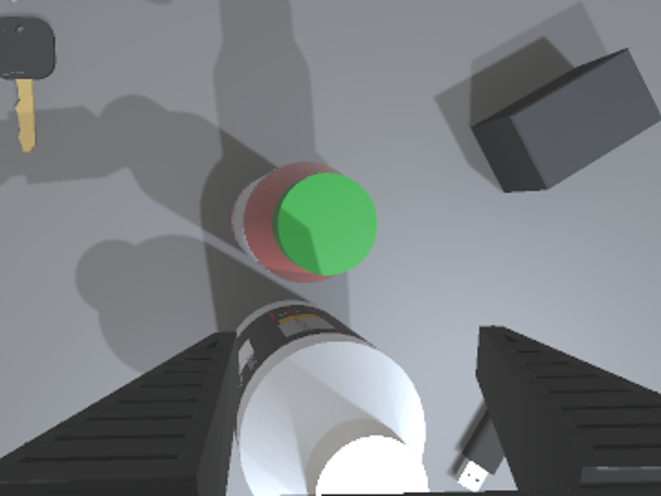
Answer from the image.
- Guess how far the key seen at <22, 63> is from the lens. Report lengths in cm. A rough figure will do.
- About 24 cm
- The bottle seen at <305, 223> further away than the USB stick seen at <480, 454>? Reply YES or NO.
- NO
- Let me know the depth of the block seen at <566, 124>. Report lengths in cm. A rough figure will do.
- About 27 cm
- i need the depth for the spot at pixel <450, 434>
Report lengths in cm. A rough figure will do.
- About 30 cm
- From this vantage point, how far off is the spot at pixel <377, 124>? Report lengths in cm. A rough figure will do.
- About 29 cm
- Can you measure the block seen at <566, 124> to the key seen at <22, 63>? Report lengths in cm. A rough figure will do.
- About 24 cm
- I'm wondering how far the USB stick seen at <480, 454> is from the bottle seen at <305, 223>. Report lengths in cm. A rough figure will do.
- About 19 cm
